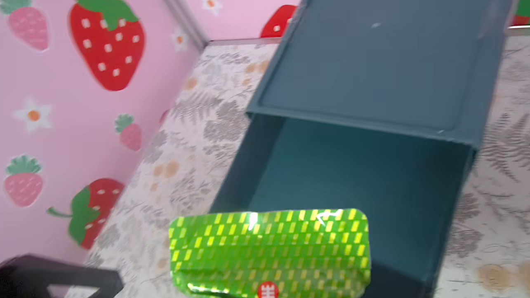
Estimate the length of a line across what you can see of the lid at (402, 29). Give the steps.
True size ≈ 18.3 cm
Edges: (296, 13), (502, 45)
Apparent size = √((502 - 296)² + (45 - 13)²) = 208 px
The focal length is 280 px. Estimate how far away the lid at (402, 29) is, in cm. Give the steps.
Distance = focal length × true size / apparent size = 280 × 18.3 / 208 = 24.6 cm
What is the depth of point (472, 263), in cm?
33.2
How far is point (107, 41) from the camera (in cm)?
62.3
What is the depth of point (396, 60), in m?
0.225
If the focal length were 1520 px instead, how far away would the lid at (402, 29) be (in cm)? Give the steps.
Distance = focal length × true size / apparent size = 1520 × 18.3 / 208 = 133.7 cm
